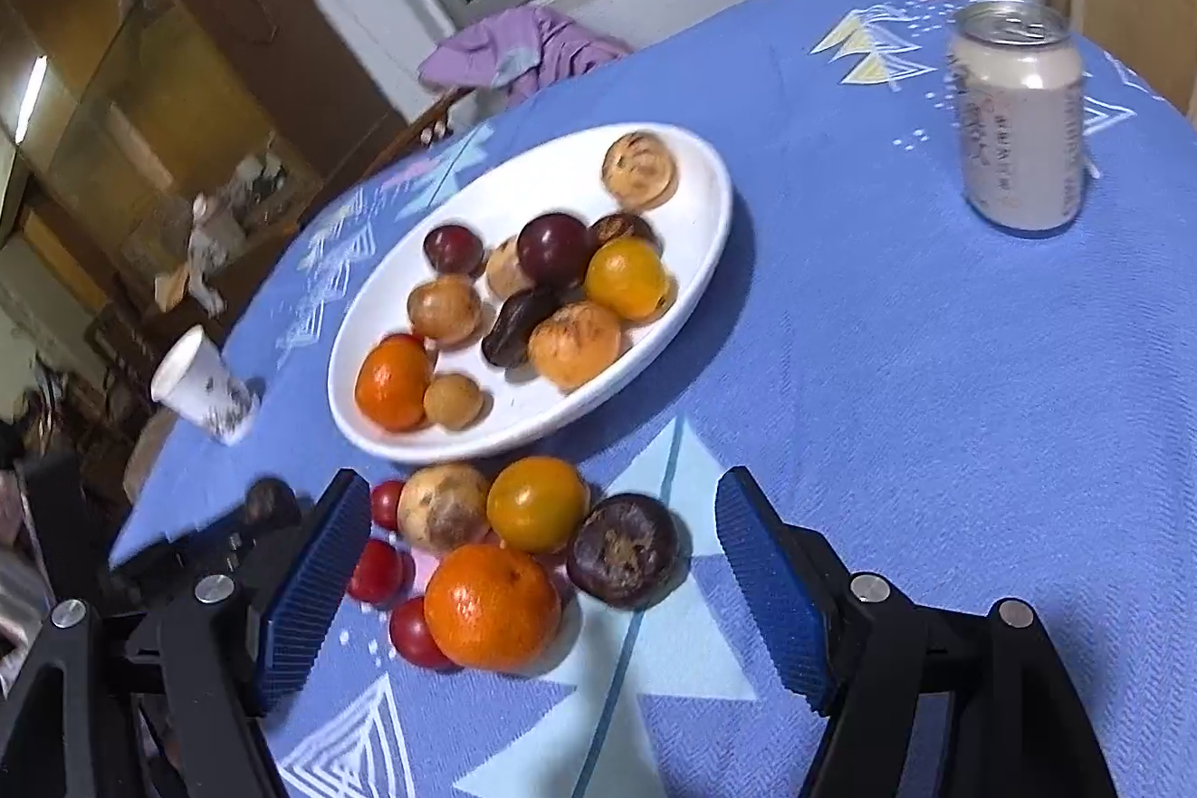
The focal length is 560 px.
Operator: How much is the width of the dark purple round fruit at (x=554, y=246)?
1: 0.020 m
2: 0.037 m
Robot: 2
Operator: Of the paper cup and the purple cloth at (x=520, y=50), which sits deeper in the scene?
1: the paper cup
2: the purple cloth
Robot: 2
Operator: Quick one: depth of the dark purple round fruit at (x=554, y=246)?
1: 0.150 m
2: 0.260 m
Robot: 2
